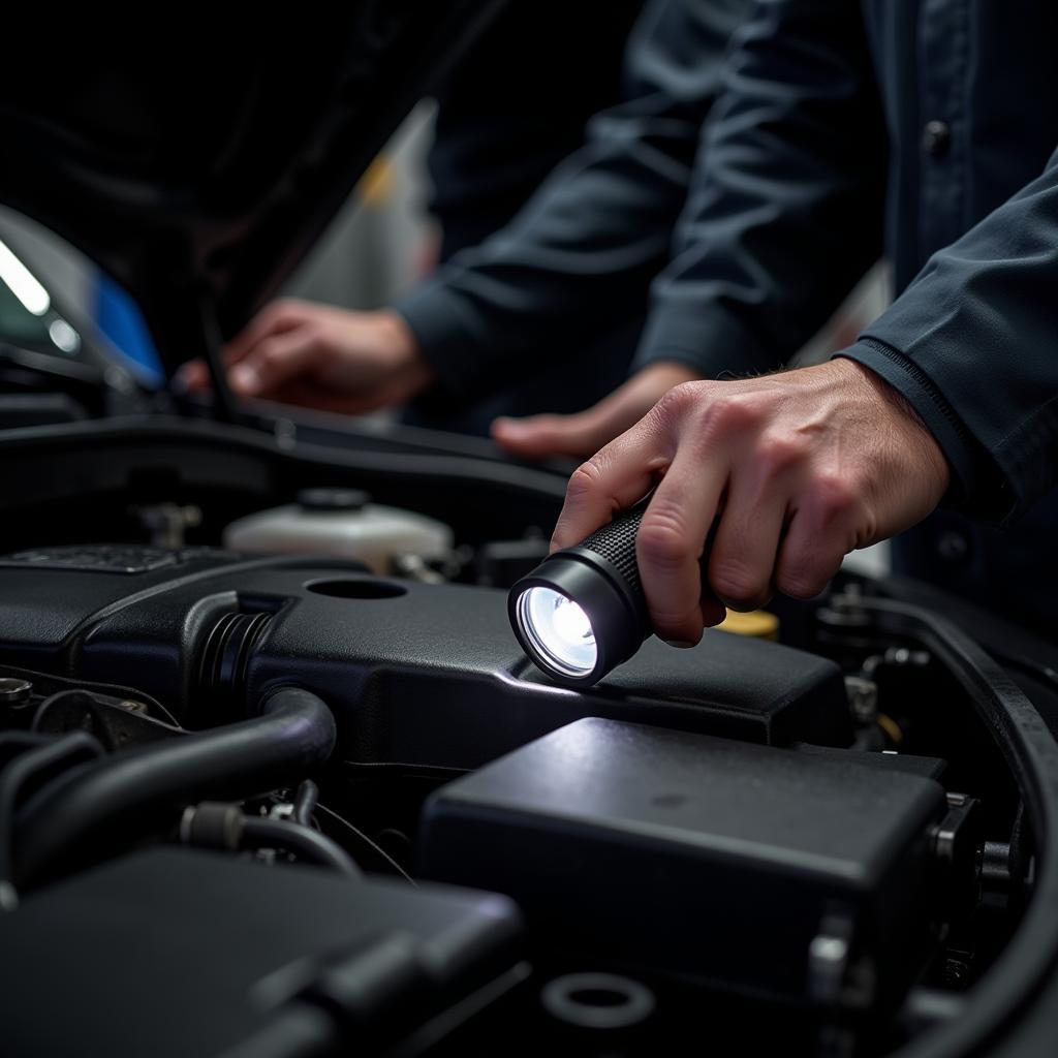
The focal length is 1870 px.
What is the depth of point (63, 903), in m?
0.572
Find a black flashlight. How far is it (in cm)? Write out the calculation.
Pixel: (585, 604)
Endpoints: (547, 672), (645, 496)
Size in pixels = √((645 - 547)² + (672 - 496)²) = 201 px
Actual size ≈ 8.2 cm
Depth = focal length × actual size / size in pixels = 1870 × 8.2 / 201 = 76.3 cm
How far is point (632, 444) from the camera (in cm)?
80.7
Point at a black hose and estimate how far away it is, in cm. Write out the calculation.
Pixel: (170, 782)
Endpoints: (14, 848), (329, 715)
Size in pixels = √((329 - 14)² + (848 - 715)²) = 342 px
Actual size ≈ 12.0 cm
Depth = focal length × actual size / size in pixels = 1870 × 12.0 / 342 = 65.6 cm
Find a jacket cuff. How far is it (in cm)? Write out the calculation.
Pixel: (942, 429)
Endpoints: (869, 338), (1008, 518)
Size in pixels = √((1008 - 869)² + (518 - 338)²) = 227 px
Actual size ≈ 10.0 cm
Depth = focal length × actual size / size in pixels = 1870 × 10.0 / 227 = 82.4 cm
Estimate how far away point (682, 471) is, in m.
0.767
